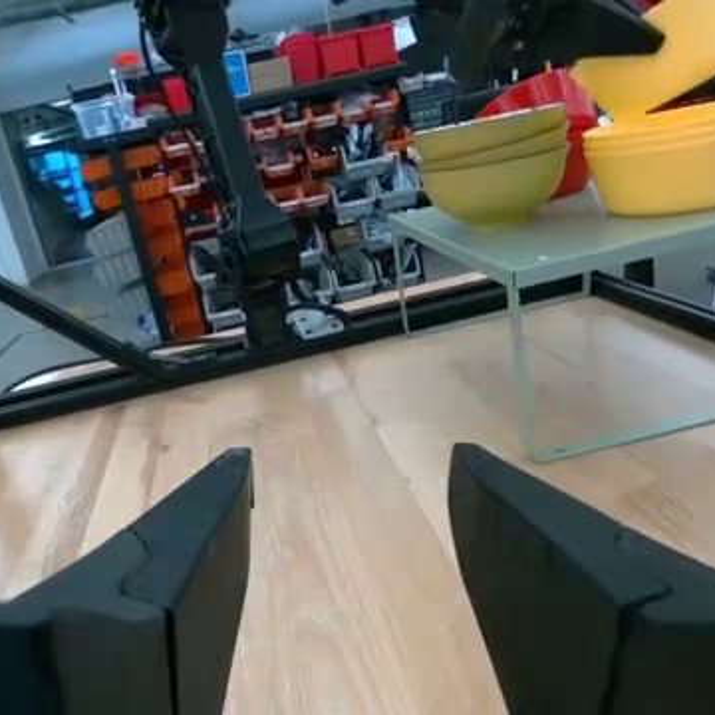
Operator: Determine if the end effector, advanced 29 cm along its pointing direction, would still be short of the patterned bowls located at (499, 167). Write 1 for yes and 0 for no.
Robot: 1
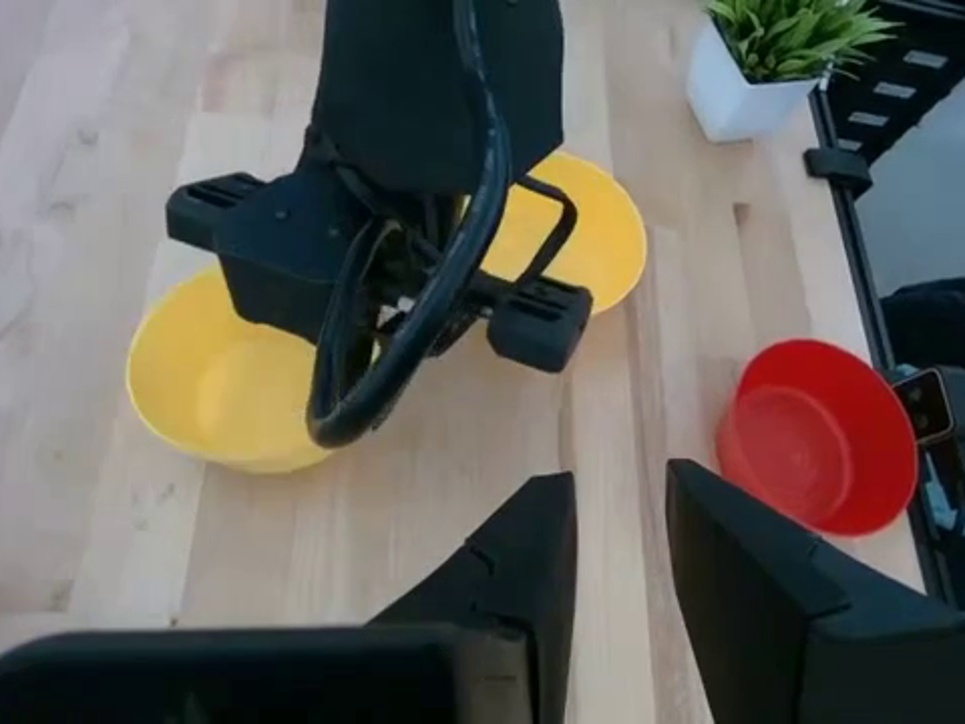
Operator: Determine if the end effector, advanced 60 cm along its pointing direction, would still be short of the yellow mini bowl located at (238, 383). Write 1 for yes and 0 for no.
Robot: 0
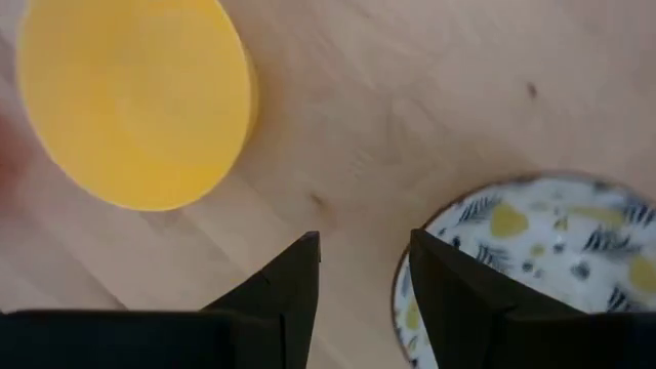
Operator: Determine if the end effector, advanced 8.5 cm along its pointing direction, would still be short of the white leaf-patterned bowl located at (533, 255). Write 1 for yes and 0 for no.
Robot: 0
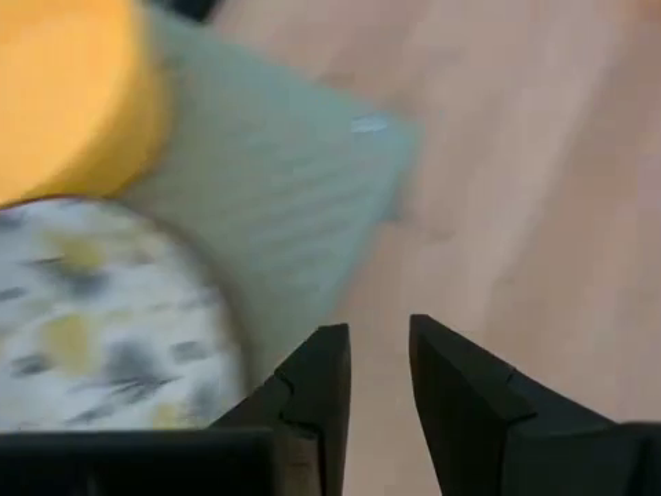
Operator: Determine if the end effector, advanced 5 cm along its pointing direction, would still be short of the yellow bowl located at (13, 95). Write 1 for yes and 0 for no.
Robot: 1
